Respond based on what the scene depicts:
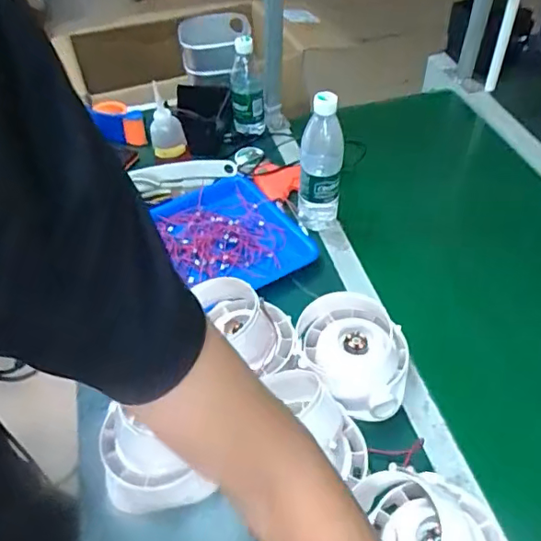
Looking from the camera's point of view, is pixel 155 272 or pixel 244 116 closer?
pixel 155 272

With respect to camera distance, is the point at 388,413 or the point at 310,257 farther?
the point at 310,257

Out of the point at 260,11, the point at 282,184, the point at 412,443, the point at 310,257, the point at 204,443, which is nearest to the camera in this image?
the point at 204,443

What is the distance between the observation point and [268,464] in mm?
286

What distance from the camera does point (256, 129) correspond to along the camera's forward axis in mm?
1049

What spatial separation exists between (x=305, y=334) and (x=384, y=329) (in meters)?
0.101

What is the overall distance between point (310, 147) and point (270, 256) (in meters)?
0.178

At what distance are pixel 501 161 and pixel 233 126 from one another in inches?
20.68

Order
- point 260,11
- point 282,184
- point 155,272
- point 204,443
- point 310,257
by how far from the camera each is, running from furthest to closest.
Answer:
point 260,11, point 282,184, point 310,257, point 204,443, point 155,272

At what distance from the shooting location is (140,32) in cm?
128.1

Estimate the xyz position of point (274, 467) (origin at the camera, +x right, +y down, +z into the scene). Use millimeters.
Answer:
(2, 107, 287)

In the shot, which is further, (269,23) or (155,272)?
(269,23)

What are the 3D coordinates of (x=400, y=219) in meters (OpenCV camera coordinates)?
(0.281, -0.110, 1.142)

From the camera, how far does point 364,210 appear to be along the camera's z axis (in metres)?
1.179

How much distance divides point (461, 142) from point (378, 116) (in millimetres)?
188

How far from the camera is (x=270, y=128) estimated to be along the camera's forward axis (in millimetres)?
1102

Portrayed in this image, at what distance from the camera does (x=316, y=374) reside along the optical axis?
1.952 ft

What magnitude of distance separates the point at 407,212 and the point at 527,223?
0.845ft

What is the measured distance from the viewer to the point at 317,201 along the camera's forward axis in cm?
82.5

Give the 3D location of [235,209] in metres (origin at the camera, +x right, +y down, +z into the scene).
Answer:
(-0.062, -0.107, 0.921)

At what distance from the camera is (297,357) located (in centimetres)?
61.8

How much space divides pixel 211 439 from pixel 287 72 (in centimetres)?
136.6

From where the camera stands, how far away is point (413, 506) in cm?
53.6
